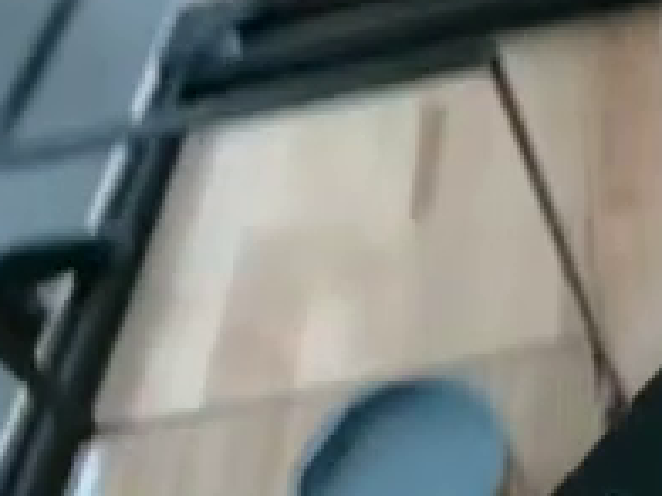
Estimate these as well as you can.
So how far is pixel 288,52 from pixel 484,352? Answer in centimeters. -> 25 cm
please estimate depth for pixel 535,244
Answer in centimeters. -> 49 cm
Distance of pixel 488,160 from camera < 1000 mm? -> Yes
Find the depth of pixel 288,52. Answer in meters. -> 0.64 m
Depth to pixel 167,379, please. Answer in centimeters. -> 53 cm
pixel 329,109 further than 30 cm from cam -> Yes
